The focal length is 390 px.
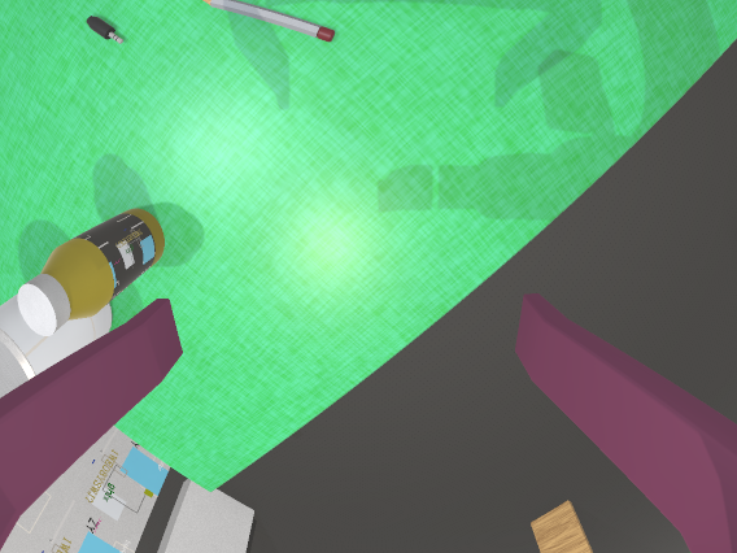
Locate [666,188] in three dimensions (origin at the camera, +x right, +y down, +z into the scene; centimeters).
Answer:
(88.1, -26.3, 91.2)

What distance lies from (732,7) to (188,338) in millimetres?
552

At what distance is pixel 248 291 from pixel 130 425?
22.0 centimetres

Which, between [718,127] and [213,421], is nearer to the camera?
[213,421]

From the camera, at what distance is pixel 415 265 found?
0.269m

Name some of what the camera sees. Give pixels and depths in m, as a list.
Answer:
- bottle (91, 270): 0.177 m
- plug (103, 29): 0.188 m
- pencil (270, 17): 0.197 m
- can (24, 349): 0.177 m

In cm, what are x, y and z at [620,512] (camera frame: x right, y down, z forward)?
(138.4, 130.6, 157.9)

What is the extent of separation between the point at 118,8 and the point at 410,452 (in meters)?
1.386

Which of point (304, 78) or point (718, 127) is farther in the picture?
point (718, 127)

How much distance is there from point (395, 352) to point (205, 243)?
162 mm

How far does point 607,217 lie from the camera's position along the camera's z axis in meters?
0.950

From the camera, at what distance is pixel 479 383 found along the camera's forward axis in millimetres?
1158

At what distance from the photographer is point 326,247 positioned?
0.864ft

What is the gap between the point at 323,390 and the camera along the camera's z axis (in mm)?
311

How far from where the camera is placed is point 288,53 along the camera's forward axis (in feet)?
0.700

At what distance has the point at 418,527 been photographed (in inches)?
58.47

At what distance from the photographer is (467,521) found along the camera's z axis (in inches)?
58.23
